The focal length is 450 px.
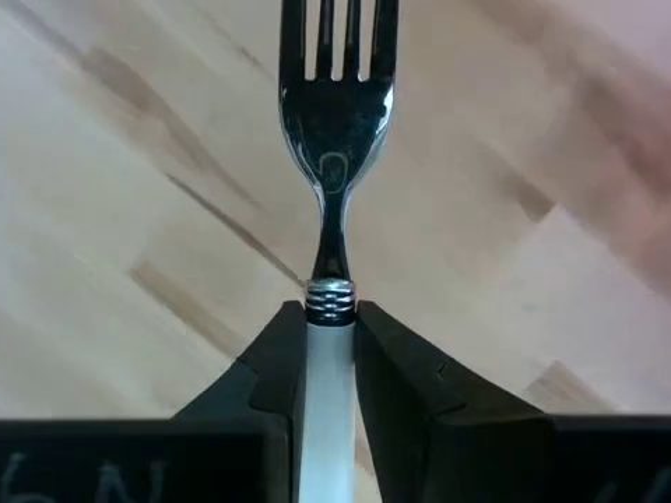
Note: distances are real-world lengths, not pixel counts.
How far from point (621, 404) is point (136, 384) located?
0.200 m

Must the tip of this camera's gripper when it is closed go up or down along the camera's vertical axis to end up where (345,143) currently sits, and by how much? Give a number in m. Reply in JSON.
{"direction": "up", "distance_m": 0.040}

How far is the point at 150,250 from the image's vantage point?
181 mm

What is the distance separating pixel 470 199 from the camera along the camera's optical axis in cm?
17.7

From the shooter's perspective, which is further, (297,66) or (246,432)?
(297,66)

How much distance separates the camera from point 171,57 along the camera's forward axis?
168mm

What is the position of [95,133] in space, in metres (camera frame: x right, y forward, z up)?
(-0.096, 0.173, 0.047)

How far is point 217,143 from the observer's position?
17.3cm

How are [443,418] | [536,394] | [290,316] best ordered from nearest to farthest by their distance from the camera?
[443,418]
[290,316]
[536,394]

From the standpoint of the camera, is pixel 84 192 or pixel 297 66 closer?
pixel 297 66

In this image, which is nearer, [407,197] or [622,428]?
[622,428]

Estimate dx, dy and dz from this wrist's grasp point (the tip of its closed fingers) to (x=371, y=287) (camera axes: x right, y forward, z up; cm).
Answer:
(1.3, 7.3, 0.3)

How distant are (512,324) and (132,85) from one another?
0.177 metres

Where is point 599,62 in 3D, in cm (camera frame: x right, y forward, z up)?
(9.4, 16.9, 6.8)

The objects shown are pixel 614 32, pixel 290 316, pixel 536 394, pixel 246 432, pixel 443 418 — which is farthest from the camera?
pixel 536 394

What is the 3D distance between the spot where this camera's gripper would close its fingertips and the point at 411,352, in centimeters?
3.2

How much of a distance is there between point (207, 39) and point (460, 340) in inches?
6.02

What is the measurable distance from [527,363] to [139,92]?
18.8 cm

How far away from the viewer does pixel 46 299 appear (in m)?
0.185

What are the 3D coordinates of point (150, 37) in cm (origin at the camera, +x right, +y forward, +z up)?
(-7.1, 16.7, 8.3)

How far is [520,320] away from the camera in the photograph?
0.185 m

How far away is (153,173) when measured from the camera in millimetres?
176

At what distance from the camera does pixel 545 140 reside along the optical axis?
17.3 cm

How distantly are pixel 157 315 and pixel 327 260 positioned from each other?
4.49 inches

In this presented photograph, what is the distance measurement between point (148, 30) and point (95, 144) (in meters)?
0.049

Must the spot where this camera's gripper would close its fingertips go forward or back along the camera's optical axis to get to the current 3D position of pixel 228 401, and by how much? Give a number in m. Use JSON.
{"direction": "back", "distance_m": 0.049}

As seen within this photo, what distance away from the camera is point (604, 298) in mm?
183
